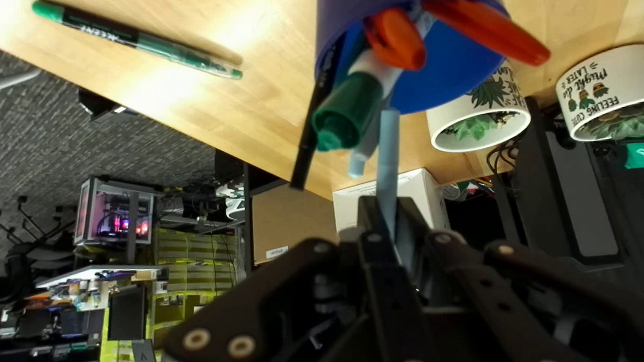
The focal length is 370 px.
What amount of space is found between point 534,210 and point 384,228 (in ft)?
1.060

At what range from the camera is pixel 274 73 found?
307 millimetres

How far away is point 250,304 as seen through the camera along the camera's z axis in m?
0.092

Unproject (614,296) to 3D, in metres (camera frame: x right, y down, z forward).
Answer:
(0.077, 0.031, 0.098)

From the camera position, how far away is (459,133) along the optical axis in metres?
0.336

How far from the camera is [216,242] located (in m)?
3.803

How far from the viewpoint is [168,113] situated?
0.353 m

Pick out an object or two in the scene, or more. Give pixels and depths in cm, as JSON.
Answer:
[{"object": "loose green pen", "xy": [137, 39], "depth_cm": 24.7}]

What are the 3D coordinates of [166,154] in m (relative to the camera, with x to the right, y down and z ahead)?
(-1.166, -0.198, 2.764)

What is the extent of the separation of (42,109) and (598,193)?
2505mm

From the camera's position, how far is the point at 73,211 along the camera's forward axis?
3.687 metres

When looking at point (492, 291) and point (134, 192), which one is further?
point (134, 192)

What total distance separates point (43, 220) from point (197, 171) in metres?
1.912

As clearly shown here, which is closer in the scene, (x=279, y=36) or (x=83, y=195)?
(x=279, y=36)

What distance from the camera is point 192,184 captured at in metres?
3.411

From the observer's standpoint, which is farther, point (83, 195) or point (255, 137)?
point (83, 195)

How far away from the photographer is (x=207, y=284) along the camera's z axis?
3.510 meters

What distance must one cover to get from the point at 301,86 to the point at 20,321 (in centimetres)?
541.9
